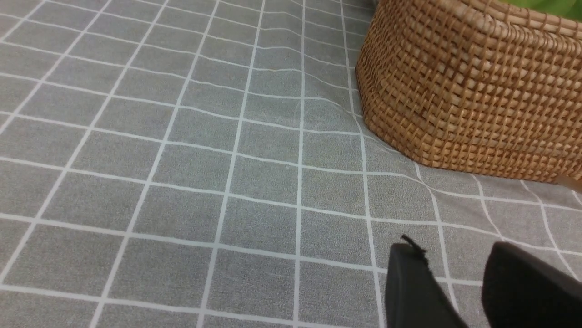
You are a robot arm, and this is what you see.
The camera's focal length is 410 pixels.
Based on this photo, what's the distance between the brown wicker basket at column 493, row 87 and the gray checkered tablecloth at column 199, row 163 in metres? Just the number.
0.205
